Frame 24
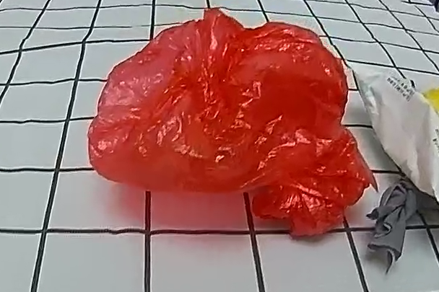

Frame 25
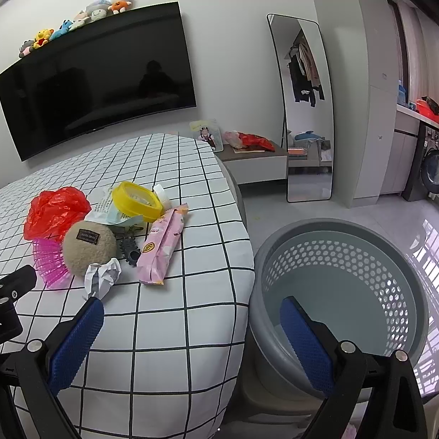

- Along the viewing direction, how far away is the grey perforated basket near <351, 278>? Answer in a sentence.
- The camera is 30.6 centimeters from the grey perforated basket near <351, 278>.
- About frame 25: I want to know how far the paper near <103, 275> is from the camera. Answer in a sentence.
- It's roughly 19.8 centimeters from the lens.
